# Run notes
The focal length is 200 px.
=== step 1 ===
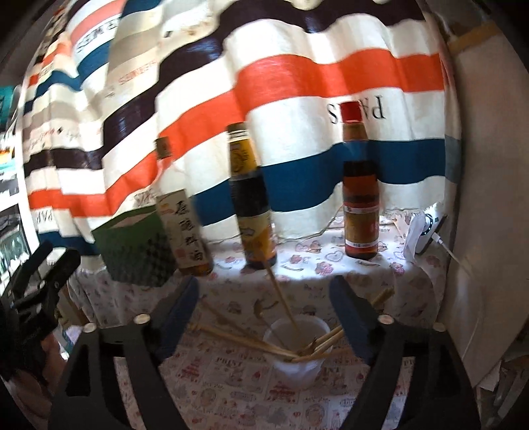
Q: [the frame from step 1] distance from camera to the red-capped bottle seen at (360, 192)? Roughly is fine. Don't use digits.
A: twenty-eight centimetres
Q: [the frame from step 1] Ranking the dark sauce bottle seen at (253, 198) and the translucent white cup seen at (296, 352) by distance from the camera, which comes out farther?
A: the dark sauce bottle
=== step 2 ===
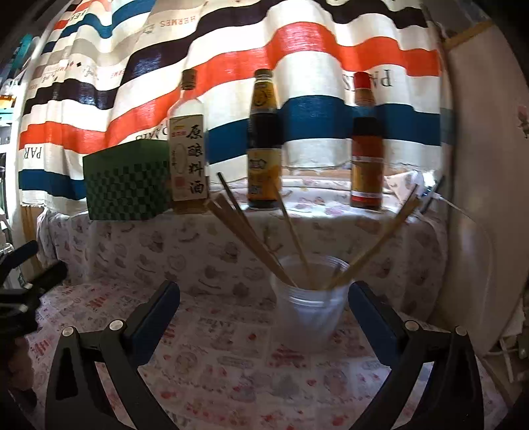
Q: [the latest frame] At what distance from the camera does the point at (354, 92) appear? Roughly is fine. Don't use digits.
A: twenty-eight centimetres
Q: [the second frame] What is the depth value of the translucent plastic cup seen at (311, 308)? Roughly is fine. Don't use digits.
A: nineteen centimetres
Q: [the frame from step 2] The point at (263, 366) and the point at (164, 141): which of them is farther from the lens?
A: the point at (164, 141)
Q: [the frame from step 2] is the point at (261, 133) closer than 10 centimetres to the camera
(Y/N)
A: N
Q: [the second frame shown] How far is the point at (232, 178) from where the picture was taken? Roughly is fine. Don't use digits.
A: thirty-six centimetres
